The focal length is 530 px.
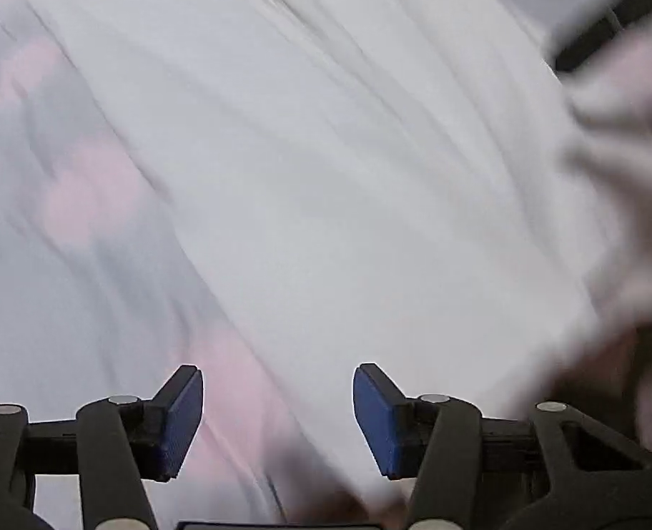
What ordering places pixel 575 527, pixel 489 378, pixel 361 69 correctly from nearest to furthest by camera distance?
pixel 575 527 < pixel 489 378 < pixel 361 69

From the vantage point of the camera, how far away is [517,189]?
257 millimetres

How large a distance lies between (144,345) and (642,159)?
0.941 feet

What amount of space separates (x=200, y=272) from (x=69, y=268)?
0.253ft

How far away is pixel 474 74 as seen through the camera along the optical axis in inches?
11.43

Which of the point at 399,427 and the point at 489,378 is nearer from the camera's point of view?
the point at 399,427

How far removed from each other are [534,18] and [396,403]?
301 mm

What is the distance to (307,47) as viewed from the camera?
313 millimetres

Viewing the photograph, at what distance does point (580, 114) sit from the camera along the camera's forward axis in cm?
27.5

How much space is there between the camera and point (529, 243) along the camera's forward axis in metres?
0.25

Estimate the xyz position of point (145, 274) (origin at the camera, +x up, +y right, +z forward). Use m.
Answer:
(-0.005, -0.091, 0.261)

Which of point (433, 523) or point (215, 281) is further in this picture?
point (215, 281)

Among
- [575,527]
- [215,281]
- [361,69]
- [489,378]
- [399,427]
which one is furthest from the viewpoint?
[361,69]

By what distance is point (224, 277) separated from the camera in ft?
0.84

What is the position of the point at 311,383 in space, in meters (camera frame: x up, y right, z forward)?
(-0.052, -0.006, 0.233)

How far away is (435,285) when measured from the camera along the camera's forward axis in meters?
0.24

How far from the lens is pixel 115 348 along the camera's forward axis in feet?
0.81

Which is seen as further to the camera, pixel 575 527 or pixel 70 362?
pixel 70 362

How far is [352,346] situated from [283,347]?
31 mm

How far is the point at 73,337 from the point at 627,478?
25.3 cm

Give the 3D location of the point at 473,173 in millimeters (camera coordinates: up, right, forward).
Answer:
(46, 76, 263)

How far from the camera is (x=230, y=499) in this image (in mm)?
215

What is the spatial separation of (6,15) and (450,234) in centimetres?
43.2
